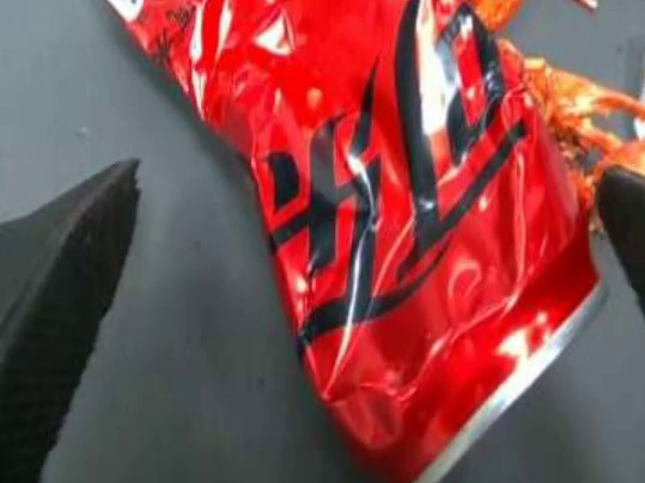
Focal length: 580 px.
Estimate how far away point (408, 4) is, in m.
0.109
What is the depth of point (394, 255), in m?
0.101
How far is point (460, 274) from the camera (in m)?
0.096
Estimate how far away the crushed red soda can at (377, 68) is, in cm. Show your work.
Real span: about 5.2 cm
Opposite edges: (234, 146), (474, 16)
Span in the image = sqrt((474 - 234)^2 + (146 - 16)^2) = 273 px
Depth = focal length * real span / span in the image = 580 * 5.2 / 273 = 11.0 cm
